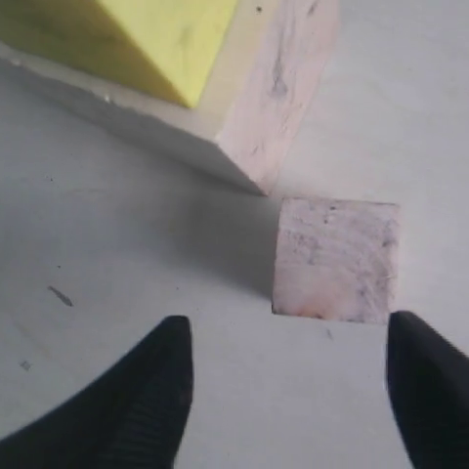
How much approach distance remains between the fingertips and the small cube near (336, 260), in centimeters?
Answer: 3.9 centimeters
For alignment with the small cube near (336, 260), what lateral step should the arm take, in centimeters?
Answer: Right 1.6 centimeters
